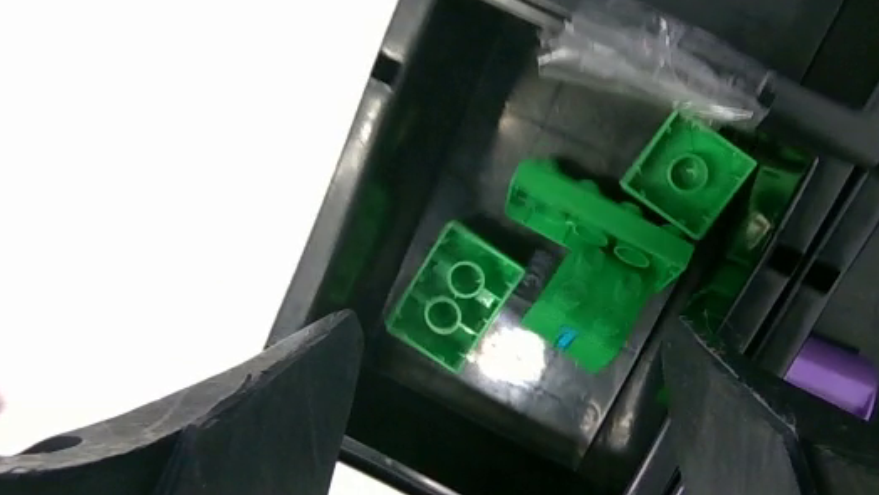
Panning a tight window horizontally from the purple lego at (829, 371) toward the green brick at (463, 282): is that a pan to the left or right?
(A) right
(B) left
(B) left
If the arm picks up objects in order from the left of the image to the right, which does it grab first, the purple lego at (829, 371) or the green brick at (463, 282)?
(A) the green brick
(B) the purple lego
(A) the green brick
If y increases upward from the bottom of the image, is the y of the purple lego at (829, 371) minus the y of the green brick at (463, 282) negative or positive?
(A) negative
(B) positive
(A) negative
